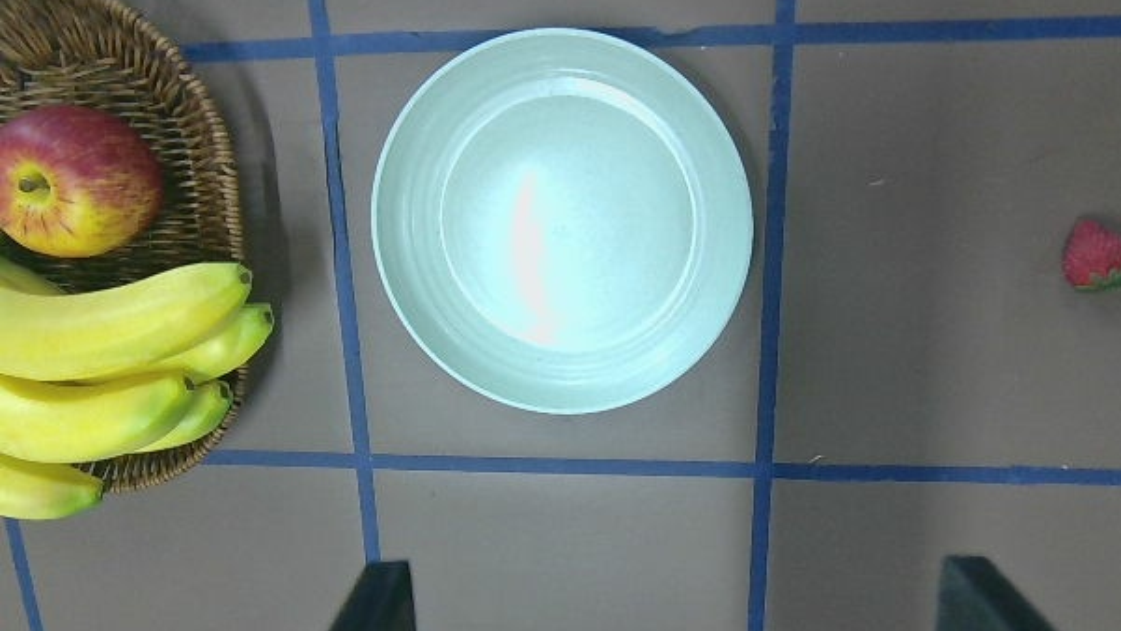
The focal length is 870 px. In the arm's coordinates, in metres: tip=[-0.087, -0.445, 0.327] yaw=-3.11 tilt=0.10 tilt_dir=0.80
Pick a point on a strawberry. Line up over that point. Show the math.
Strawberry: pixel (1095, 262)
Spot straight below the gripper: (690, 271)
Gap right in the image: about 0.199 m
Gap up in the image: about 0.006 m
Image right, in the arm's axes = (cos(yaw), sin(yaw)) = (cos(-3.11), sin(-3.11)) = (-1.000, -0.032)
Image up, in the arm's axes = (-sin(yaw), cos(yaw)) = (0.032, -1.000)
Move = gap right * image right + gap up * image up = 0.199 * (-1.000, -0.032) + 0.006 * (0.032, -1.000) = (-0.199, -0.012) m
Goal = tip + move = (-0.087, -0.445) + (-0.199, -0.012) = (-0.286, -0.457) m
Length of the move = sqrt((-0.199)^2 + (-0.012)^2) = 0.199 m
Already lined up (within 0.02 m)? 0.199 >= 0.02, so no
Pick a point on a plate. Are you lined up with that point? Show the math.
Plate: pixel (566, 224)
Spot straight below the gripper: (690, 271)
Gap right in the image: about -0.066 m
Gap up in the image: about 0.024 m
Image right, in the arm's axes = (cos(yaw), sin(yaw)) = (cos(-3.11), sin(-3.11)) = (-1.000, -0.032)
Image up, in the arm's axes = (-sin(yaw), cos(yaw)) = (0.032, -1.000)
Move = gap right * image right + gap up * image up = -0.066 * (-1.000, -0.032) + 0.024 * (0.032, -1.000) = (0.067, -0.022) m
Goal = tip + move = (-0.087, -0.445) + (0.067, -0.022) = (-0.020, -0.467) m
Length of the move = sqrt(0.067^2 + (-0.022)^2) = 0.071 m
Lined up (within 0.02 m)? 0.071 >= 0.02, so no
